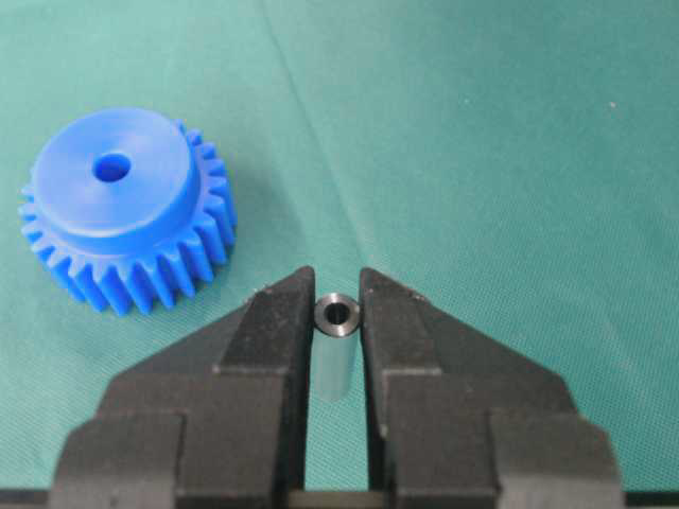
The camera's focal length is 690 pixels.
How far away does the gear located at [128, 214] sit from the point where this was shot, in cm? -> 24 cm, roughly.
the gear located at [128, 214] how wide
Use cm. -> Something like 8 cm.
